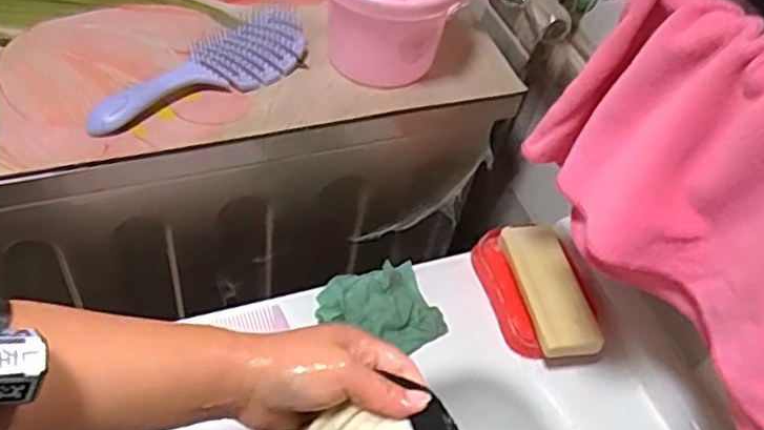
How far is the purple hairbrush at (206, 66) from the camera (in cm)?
63.4
